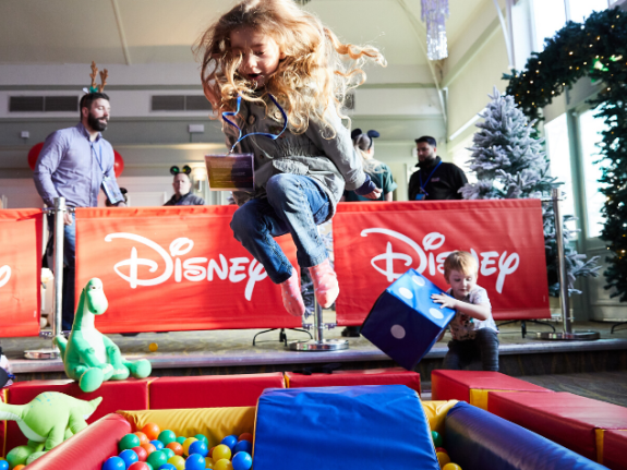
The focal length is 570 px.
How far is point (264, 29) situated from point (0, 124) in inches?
372

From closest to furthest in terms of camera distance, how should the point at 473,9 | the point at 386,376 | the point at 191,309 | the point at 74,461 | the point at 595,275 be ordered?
1. the point at 74,461
2. the point at 386,376
3. the point at 191,309
4. the point at 595,275
5. the point at 473,9

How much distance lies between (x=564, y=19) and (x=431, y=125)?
12.4ft

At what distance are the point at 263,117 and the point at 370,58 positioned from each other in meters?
0.52

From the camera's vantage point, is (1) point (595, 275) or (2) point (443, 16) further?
(2) point (443, 16)

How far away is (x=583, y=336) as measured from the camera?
12.9 ft

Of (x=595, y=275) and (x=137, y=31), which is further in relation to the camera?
(x=137, y=31)

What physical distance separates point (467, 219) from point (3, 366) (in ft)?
9.56

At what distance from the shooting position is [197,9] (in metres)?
9.25

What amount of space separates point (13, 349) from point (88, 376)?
1917 mm

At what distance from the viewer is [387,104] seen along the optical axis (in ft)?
34.4

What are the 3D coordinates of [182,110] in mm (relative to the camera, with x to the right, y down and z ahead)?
(-2343, -2222, 10015)

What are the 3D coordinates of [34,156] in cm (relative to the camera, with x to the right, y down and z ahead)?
(-443, -125, 877)

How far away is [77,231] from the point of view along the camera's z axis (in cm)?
359

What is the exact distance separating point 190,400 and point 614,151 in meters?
4.15

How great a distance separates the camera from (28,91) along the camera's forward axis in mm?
9698

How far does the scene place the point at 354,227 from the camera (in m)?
3.80

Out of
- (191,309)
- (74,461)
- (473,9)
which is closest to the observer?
(74,461)

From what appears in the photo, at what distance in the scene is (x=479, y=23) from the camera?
8.85m

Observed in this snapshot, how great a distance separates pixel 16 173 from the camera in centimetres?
967

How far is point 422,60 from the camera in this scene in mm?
10563

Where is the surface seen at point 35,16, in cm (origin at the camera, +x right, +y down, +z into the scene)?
(-454, -356, 902)

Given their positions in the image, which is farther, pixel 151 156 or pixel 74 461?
pixel 151 156
